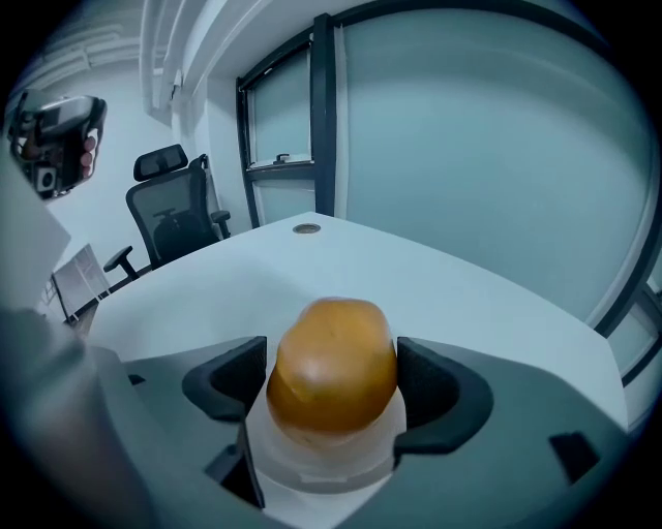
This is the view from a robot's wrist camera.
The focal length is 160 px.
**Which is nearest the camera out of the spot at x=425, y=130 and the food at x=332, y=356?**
the food at x=332, y=356

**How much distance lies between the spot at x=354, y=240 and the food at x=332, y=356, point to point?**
about 31.8cm

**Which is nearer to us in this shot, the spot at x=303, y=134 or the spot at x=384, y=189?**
the spot at x=384, y=189

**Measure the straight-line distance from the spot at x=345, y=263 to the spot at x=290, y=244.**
about 14.7cm

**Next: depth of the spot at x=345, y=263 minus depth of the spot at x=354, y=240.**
about -7.1cm

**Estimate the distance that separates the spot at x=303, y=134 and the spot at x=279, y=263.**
about 94.9cm

